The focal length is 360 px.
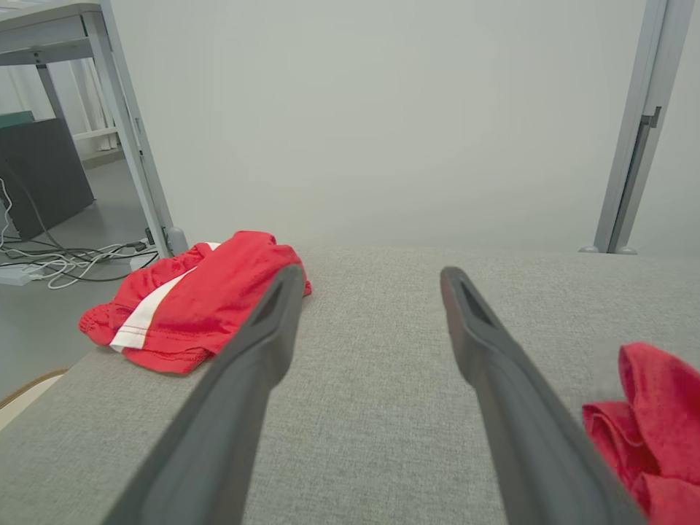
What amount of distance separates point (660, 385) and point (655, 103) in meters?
0.568

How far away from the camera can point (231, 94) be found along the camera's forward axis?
0.724 metres

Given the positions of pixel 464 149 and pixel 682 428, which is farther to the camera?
pixel 464 149

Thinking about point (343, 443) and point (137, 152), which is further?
point (137, 152)

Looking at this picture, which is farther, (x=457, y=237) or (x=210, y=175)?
(x=210, y=175)

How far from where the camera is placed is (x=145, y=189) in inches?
38.37

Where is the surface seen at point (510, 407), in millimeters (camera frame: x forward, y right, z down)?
(62, 29, 27)

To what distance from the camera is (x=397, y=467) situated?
20.1 centimetres

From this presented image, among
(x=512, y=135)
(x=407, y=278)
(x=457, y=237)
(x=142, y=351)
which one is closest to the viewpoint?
(x=142, y=351)

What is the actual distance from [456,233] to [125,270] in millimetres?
1135

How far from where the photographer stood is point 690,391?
190 millimetres

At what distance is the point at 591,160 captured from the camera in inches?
23.15

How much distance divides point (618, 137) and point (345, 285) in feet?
1.816

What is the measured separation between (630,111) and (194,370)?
2.370 feet

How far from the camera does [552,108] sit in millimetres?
569

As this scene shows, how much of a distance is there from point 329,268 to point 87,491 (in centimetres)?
27.4

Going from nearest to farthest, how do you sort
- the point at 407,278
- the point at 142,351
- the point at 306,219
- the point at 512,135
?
the point at 142,351 < the point at 407,278 < the point at 512,135 < the point at 306,219

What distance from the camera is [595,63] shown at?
0.521 meters

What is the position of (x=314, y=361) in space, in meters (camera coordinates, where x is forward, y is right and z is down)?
(0.281, -0.027, 0.077)

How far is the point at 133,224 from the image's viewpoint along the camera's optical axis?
1.649 meters

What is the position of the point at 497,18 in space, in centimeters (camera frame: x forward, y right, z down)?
(53.5, 23.6, -39.3)

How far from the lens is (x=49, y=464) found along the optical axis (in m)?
0.236

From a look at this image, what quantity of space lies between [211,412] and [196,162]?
86.1 cm
